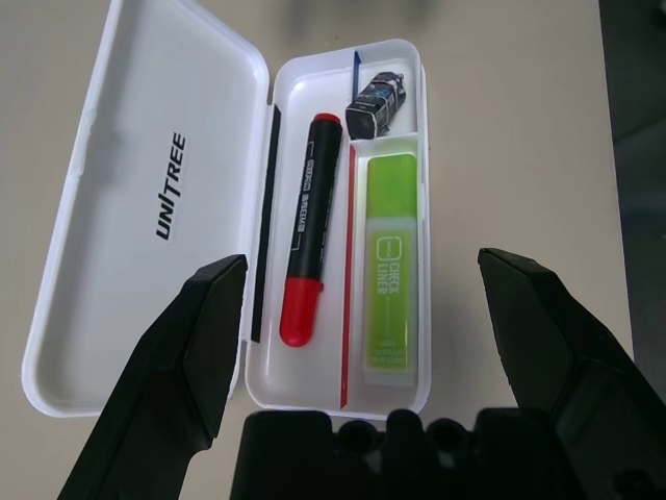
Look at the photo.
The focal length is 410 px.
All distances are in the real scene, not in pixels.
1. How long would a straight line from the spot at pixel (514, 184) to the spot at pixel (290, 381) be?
Around 15.1 cm.
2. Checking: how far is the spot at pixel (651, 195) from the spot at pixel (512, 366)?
Around 35.2 cm.
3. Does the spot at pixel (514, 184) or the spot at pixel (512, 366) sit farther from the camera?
The spot at pixel (514, 184).
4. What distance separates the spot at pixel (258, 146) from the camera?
Around 24.0 cm.
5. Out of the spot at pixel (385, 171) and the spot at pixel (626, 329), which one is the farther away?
The spot at pixel (385, 171).
